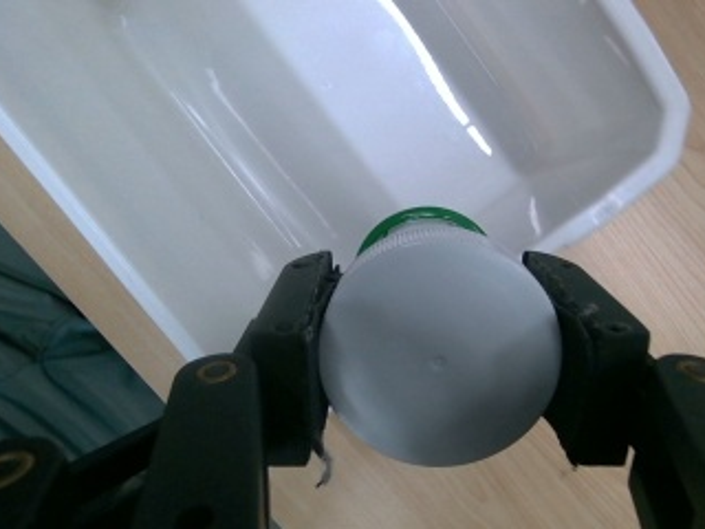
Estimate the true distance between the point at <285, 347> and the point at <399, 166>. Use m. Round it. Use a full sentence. The point at <399, 166> lies at a distance from the point at <285, 347> of about 0.21 metres.
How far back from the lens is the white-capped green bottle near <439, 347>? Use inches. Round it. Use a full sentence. Seen from the camera, the white-capped green bottle near <439, 347> lies at a depth of 3 inches.
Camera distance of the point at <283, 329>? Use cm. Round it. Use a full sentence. From the viewpoint of this photo, the point at <283, 329> is 8 centimetres away.
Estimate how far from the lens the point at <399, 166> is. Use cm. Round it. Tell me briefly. The depth of the point at <399, 166> is 27 centimetres.
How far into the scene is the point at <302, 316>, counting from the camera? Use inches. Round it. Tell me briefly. The point at <302, 316> is at a depth of 3 inches.
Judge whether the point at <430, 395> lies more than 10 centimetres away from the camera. no
